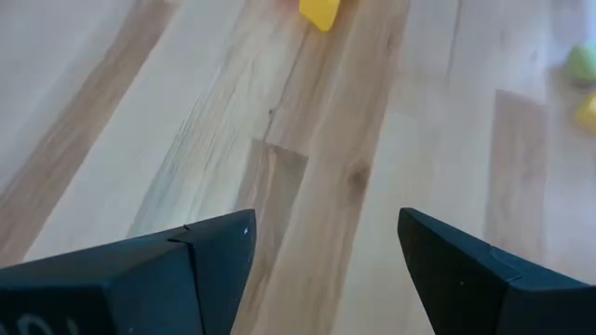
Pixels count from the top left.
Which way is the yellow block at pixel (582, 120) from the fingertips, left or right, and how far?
22.7 cm to the right.
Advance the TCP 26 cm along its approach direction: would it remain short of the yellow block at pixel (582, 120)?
No.
